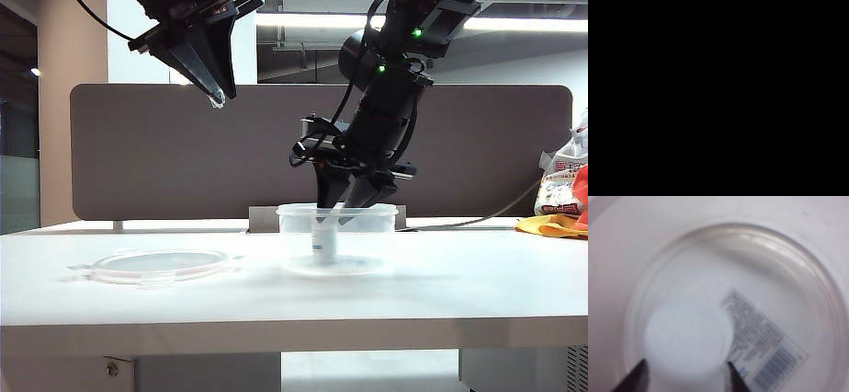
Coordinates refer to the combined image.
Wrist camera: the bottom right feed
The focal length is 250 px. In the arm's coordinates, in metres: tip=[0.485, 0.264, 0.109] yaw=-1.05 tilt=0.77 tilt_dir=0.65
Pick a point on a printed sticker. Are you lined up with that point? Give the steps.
Printed sticker: pixel (769, 348)
Spot straight below the gripper: (708, 345)
Gap right in the image ≈ 0.036 m
Gap up in the image ≈ -0.001 m
Image right, in the arm's axes = (cos(yaw), sin(yaw)) = (cos(-1.05), sin(-1.05)) = (0.498, -0.867)
Image up, in the arm's axes = (-sin(yaw), cos(yaw)) = (0.867, 0.498)
Move = gap right × image right + gap up × image up = 0.036 × (0.498, -0.867) + (-0.001) × (0.867, 0.498) = (0.017, -0.032) m
Target = tip + move = (0.485, 0.264) + (0.017, -0.032) = (0.502, 0.232) m
Length of the move = √(0.017² + (-0.032)²) = 0.036 m
Lined up (within 0.02 m)? 0.036 ≥ 0.02, so no
